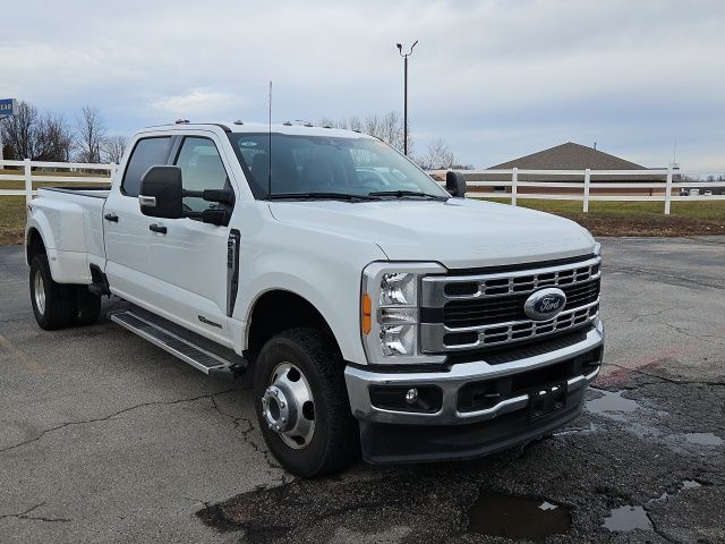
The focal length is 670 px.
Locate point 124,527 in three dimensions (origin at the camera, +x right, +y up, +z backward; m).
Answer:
(-1.14, -1.22, -3.19)

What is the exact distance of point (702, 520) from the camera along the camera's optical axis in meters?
3.24

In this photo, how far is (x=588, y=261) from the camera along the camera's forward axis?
3.77 metres

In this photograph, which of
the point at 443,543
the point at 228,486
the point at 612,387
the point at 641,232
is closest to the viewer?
the point at 443,543

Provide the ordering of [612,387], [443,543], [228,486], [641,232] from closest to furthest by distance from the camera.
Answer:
[443,543] → [228,486] → [612,387] → [641,232]

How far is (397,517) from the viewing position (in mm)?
3281

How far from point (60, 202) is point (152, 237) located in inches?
88.1

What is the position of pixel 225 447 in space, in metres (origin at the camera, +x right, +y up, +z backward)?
(-0.84, -1.08, -4.13)

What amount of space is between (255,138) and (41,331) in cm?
378

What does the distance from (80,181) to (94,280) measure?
15427 millimetres

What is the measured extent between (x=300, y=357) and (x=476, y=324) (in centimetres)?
94

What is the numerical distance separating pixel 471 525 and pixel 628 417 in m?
1.90

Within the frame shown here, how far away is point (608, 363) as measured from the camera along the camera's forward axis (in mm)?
5848

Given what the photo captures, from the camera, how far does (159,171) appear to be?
4.09 m

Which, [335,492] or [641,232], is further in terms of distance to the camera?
[641,232]

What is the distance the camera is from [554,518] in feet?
10.7

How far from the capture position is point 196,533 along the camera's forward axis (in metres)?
3.15

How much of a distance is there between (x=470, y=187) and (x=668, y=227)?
1340 cm

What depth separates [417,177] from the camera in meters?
5.25

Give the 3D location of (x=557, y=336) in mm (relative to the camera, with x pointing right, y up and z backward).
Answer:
(1066, -349, -3646)

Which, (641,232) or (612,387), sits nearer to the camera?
(612,387)

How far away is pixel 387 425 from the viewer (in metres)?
3.22
